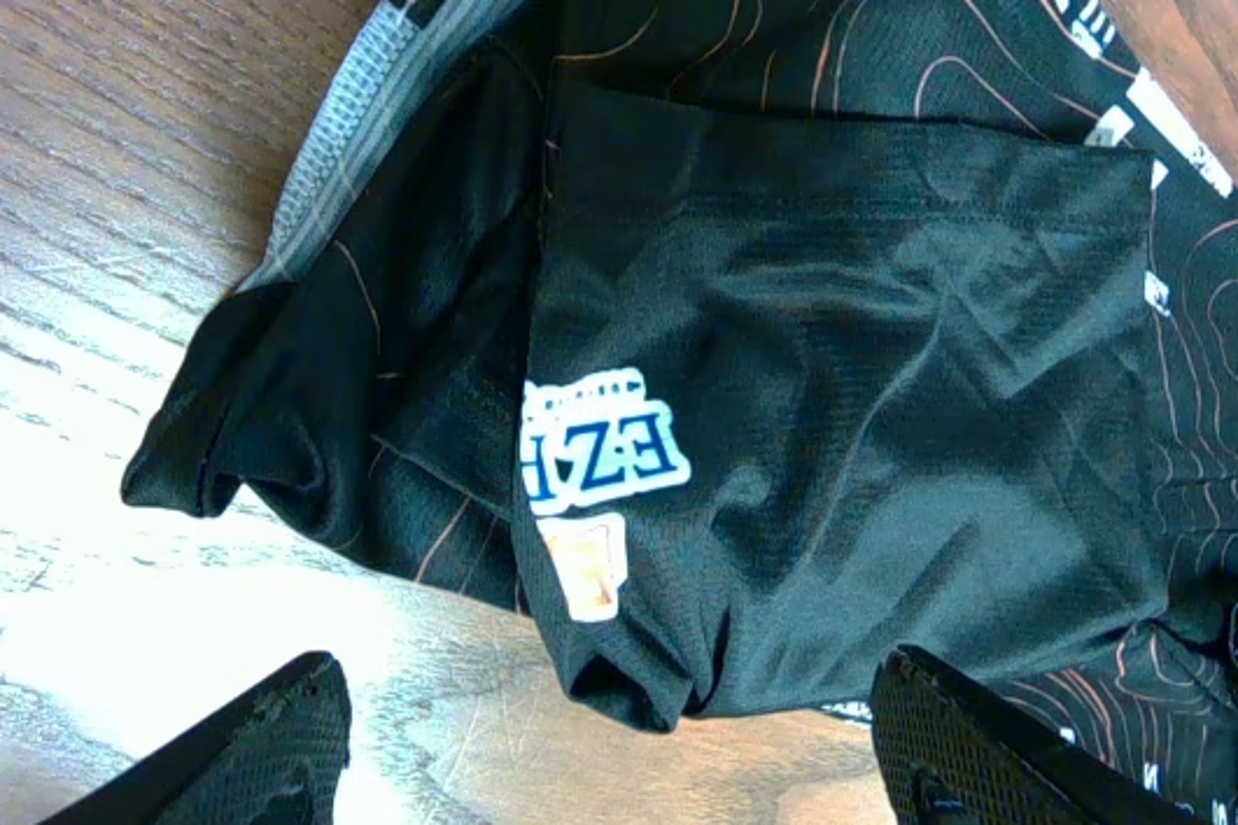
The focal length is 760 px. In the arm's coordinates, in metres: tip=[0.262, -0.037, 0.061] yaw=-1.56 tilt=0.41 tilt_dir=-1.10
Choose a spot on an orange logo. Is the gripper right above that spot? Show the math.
Orange logo: at (588, 567)
Going straight down, the gripper lands at: (520, 553)
Error right in the image ≈ 0.011 m
Error up in the image ≈ -0.002 m
Image right, in the arm's axes = (cos(yaw), sin(yaw)) = (cos(-1.56), sin(-1.56)) = (0.011, -1.000)
Image up, in the arm's axes = (-sin(yaw), cos(yaw)) = (1.000, 0.011)
Move = error right × image right + error up × image up = 0.011 × (0.011, -1.000) + (-0.002) × (1.000, 0.011) = (-0.002, -0.011) m
New position = tip + move = (0.262, -0.037) + (-0.002, -0.011) = (0.260, -0.048) m
Length of the move = √((-0.002)² + (-0.011)²) = 0.011 m
Lined up (within 0.02 m)? 0.011 < 0.02, so yes
